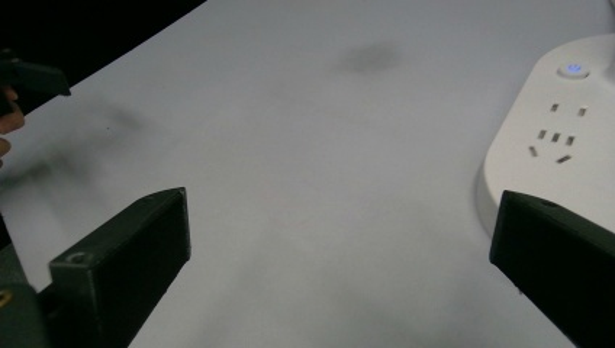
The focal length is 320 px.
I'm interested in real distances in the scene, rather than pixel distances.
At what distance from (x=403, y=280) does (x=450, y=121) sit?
0.128 m

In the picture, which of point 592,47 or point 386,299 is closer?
point 386,299

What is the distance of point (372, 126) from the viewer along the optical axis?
0.837 ft

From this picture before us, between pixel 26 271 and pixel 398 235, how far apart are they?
29.7 cm

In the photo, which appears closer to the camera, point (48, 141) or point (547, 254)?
point (547, 254)

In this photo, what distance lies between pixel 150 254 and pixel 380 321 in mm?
131

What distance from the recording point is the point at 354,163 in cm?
23.6

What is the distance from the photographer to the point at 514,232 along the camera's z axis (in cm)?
8.3

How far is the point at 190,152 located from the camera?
0.300m

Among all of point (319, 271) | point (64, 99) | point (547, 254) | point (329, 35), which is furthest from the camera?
point (64, 99)

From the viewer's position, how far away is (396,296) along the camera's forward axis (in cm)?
16.9

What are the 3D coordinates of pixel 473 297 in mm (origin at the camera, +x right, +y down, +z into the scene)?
(84, 63, 158)

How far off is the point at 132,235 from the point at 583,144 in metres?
0.206

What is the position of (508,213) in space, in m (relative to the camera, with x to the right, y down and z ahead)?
(0.055, 0.011, 0.085)

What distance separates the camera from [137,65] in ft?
1.558

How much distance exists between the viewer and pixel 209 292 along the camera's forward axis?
202 millimetres

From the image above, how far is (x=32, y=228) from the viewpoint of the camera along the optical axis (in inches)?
11.48
